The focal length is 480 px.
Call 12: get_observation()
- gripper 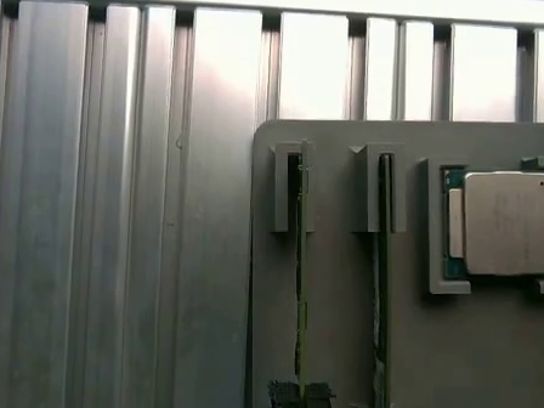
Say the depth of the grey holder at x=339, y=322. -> about 20.6 cm
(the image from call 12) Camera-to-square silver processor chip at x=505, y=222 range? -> about 19.7 cm
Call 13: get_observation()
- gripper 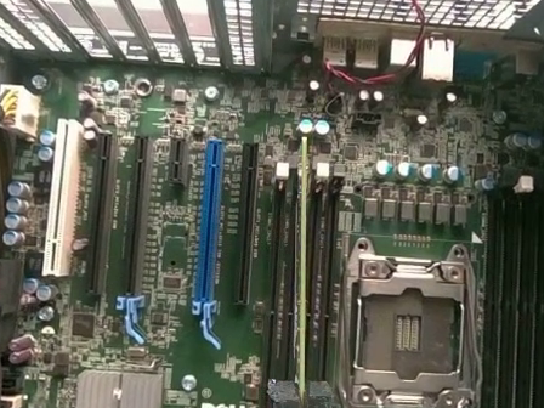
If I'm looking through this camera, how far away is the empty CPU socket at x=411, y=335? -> about 26.7 cm
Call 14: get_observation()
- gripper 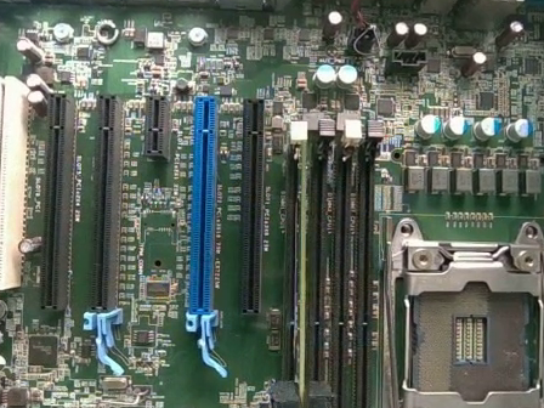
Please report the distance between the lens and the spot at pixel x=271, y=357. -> about 20.6 cm
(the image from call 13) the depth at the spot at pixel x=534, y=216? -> about 27.5 cm
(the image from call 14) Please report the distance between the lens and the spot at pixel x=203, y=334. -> about 19.3 cm
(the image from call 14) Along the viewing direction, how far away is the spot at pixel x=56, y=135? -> about 20.3 cm
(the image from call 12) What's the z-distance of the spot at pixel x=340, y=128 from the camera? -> about 21.4 cm
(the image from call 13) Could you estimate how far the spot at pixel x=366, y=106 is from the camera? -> about 28.0 cm
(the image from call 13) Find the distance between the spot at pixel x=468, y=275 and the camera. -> about 26.9 cm
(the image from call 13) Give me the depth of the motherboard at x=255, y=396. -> about 26.2 cm
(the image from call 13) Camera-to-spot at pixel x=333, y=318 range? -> about 26.7 cm
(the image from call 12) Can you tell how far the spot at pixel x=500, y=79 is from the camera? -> about 22.3 cm
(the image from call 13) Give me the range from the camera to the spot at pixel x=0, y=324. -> about 24.8 cm
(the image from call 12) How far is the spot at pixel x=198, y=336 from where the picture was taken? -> about 21.0 cm
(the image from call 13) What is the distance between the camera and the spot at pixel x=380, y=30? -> about 25.6 cm
